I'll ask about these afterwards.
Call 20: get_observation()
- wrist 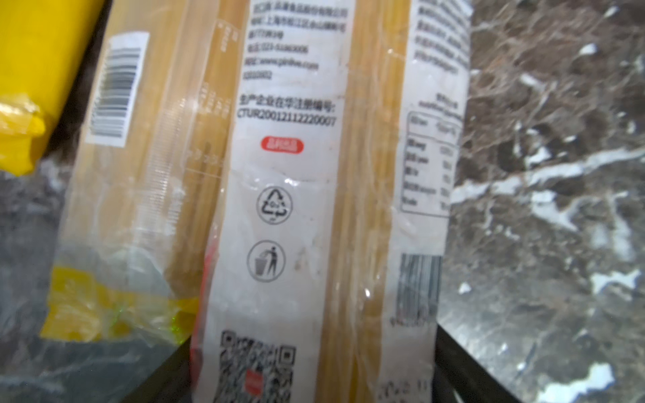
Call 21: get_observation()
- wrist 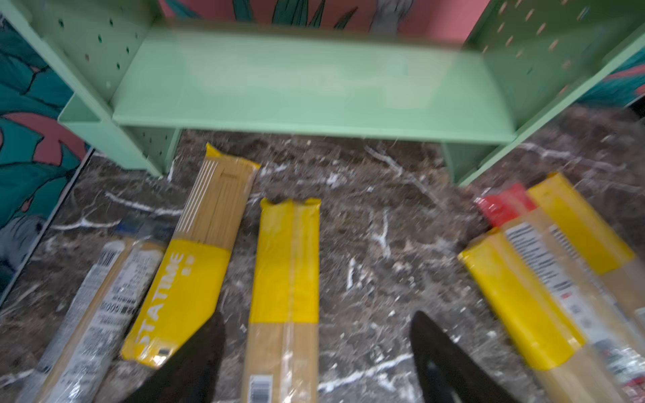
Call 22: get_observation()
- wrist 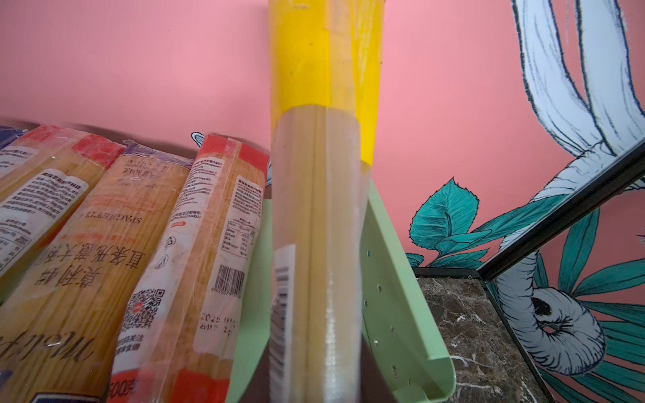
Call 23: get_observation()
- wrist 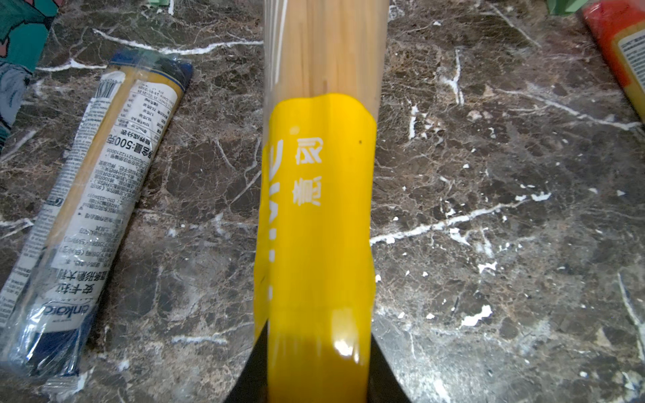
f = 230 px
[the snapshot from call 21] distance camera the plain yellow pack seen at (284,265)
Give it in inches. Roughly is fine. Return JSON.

{"estimate_in": 11}

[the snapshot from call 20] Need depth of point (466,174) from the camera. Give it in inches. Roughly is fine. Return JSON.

{"estimate_in": 4}

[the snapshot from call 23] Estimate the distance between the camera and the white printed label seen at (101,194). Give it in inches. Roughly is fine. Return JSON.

{"estimate_in": 8}

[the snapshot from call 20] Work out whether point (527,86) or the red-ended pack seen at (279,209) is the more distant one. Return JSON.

{"estimate": "point (527,86)"}

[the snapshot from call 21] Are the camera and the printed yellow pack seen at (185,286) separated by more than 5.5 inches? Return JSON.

{"estimate": true}

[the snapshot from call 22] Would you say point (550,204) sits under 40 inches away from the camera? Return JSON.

{"estimate": true}

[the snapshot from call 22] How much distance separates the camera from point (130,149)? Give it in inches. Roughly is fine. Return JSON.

{"estimate_in": 10}

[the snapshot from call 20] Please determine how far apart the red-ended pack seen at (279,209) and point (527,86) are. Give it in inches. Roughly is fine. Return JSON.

{"estimate_in": 5}

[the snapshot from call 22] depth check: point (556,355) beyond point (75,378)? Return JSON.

{"estimate": true}

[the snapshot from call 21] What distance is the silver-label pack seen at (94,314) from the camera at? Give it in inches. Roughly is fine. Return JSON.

{"estimate_in": 10}

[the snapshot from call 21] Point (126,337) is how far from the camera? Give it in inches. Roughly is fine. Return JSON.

{"estimate_in": 10}

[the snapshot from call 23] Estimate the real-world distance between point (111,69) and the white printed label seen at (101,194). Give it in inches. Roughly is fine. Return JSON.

{"estimate_in": 5}

